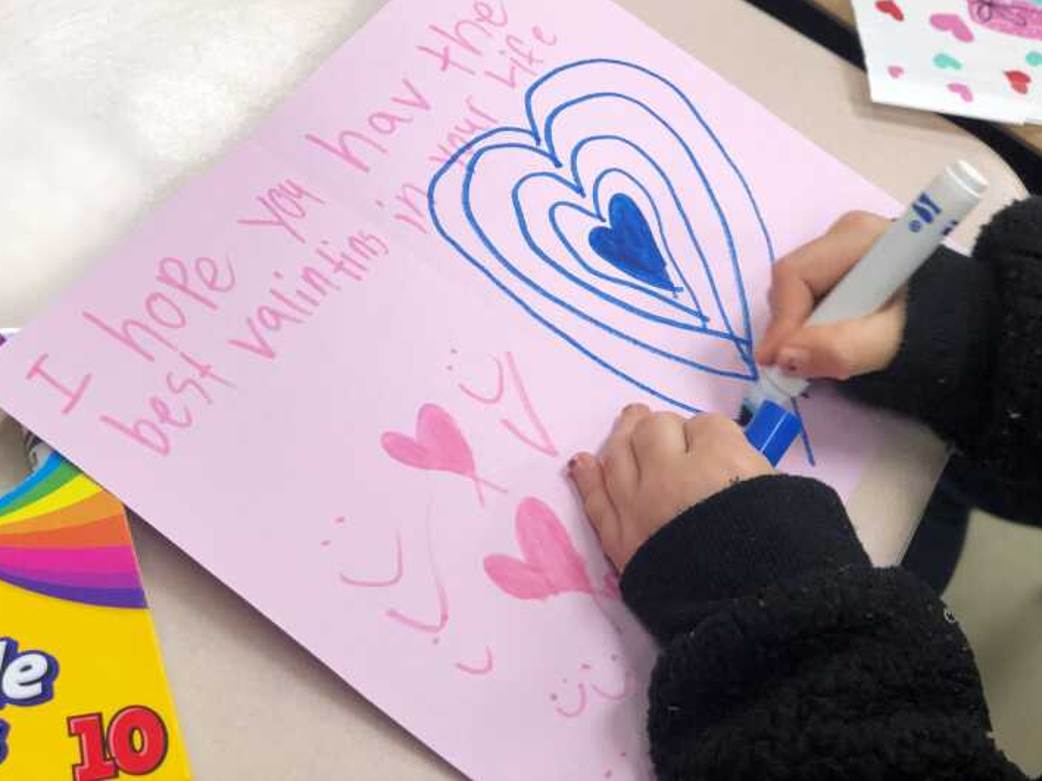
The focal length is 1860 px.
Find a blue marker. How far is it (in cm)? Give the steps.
Position in the image: (866, 296)
Edge pixels: (748, 437), (972, 166)
Apparent size = √((972 - 748)² + (437 - 166)²) = 352 px
Physical size ≈ 12.3 cm
Depth = focal length × physical size / apparent size = 1860 × 12.3 / 352 = 65.0 cm
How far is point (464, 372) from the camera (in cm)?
63.5
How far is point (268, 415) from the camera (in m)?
0.61
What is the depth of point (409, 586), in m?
0.59
